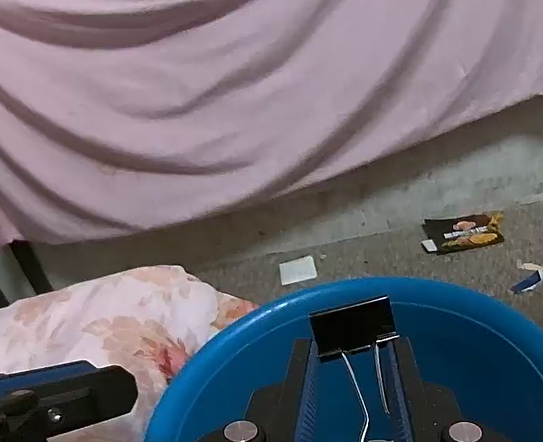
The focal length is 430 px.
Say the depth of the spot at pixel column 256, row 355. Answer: 31.2 centimetres.
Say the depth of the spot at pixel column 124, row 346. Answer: 27.8 centimetres.
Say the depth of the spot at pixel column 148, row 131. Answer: 99.2 centimetres.
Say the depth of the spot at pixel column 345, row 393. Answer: 35.3 centimetres.
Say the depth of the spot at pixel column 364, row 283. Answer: 32.3 centimetres.
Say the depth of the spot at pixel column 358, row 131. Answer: 96.3 centimetres.
